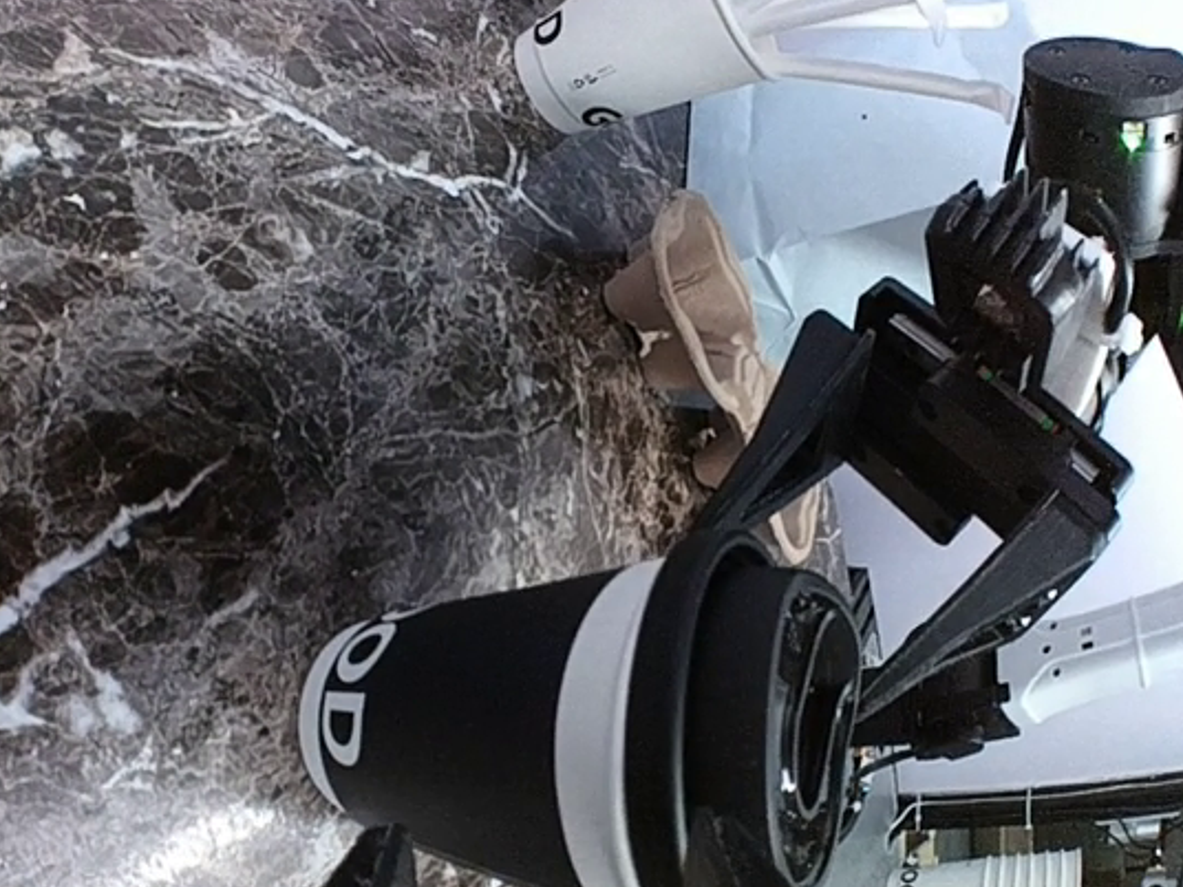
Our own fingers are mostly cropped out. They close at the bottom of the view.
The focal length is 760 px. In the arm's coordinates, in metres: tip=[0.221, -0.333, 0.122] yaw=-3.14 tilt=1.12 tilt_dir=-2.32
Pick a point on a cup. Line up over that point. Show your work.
Cup: at (645, 43)
Going straight down, the gripper lands at: (170, 770)
Offset right in the picture: about 0.131 m
Offset up in the picture: about 0.285 m
Picture right, in the arm's axes = (cos(yaw), sin(yaw)) = (cos(-3.14), sin(-3.14)) = (-1.000, -0.002)
Picture up, in the arm's axes = (-sin(yaw), cos(yaw)) = (0.002, -1.000)
Move = offset right * picture right + offset up * picture up = 0.131 * (-1.000, -0.002) + 0.285 * (0.002, -1.000) = (-0.130, -0.285) m
Target = tip + move = (0.221, -0.333) + (-0.130, -0.285) = (0.091, -0.618) m
Distance to move = sqrt((-0.130)^2 + (-0.285)^2) = 0.313 m
Lined up before moving (within 0.02 m)? 0.313 >= 0.02, so no
